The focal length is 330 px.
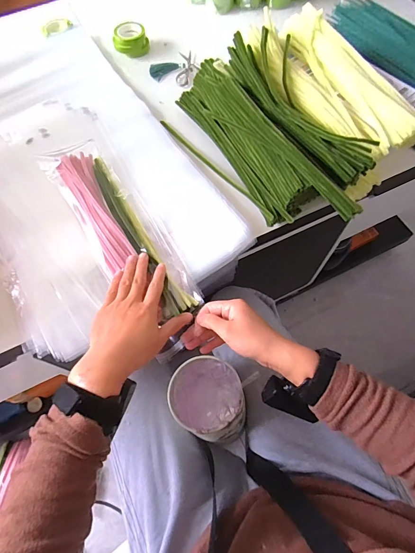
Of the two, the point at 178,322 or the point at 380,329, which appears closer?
the point at 178,322

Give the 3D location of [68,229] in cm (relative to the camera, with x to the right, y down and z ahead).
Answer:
(-20.4, -6.9, 48.6)

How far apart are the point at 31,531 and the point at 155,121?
0.575 m

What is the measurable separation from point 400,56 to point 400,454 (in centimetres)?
71.1

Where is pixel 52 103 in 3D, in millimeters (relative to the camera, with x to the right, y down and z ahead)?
(-286, -319, 609)

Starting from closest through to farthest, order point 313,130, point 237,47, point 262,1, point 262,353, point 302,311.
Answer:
point 262,353 → point 313,130 → point 237,47 → point 262,1 → point 302,311

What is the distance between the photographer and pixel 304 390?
37.2 cm

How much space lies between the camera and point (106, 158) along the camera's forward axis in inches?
21.12

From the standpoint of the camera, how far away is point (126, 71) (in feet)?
2.151

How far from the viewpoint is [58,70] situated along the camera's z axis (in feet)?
2.178

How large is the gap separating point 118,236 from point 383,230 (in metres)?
0.865

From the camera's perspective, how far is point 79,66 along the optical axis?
0.662 m

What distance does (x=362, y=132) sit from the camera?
490mm

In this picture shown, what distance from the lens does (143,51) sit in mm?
679

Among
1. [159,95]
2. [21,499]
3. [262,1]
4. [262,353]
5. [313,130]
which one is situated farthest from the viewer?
[262,1]

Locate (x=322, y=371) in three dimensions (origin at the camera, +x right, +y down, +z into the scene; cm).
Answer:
(12.8, 10.6, 36.6)

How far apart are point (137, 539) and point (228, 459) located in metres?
0.161

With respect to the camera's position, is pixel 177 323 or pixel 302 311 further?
pixel 302 311

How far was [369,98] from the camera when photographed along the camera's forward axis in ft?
1.633

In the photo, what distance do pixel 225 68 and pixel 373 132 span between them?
0.861 feet

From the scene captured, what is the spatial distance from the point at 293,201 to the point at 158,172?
0.717 ft

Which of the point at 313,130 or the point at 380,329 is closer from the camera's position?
the point at 313,130

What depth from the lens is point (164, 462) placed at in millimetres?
459
